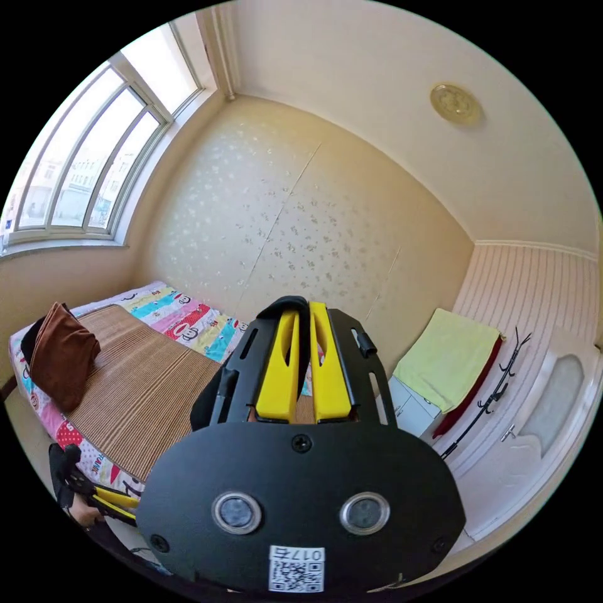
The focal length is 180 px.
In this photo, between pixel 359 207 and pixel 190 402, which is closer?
pixel 190 402

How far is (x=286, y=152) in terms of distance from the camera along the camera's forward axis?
138.4 cm

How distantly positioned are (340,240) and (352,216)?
0.29m

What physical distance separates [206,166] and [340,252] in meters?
1.68

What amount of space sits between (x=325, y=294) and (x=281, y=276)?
0.48 meters

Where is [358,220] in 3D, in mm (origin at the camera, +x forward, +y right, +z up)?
(1619, 613, 899)

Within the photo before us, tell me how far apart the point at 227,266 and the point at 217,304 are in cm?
41.0

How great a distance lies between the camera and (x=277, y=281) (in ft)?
5.61

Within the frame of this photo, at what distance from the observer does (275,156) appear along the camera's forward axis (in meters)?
1.38

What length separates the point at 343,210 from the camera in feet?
5.20

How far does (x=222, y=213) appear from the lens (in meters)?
1.47

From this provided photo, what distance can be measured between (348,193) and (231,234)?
4.079ft

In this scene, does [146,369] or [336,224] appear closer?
[146,369]

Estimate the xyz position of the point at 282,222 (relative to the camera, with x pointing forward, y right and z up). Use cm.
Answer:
(156.5, -15.6, 82.0)

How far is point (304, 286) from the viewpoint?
5.737ft

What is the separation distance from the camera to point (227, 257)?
1.60 m

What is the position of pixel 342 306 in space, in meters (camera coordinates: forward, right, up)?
(1.823, 0.451, 0.019)

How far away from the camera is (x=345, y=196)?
155.0 cm

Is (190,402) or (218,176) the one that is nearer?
(190,402)

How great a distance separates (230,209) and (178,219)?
57.3cm

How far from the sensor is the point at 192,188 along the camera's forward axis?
1356mm
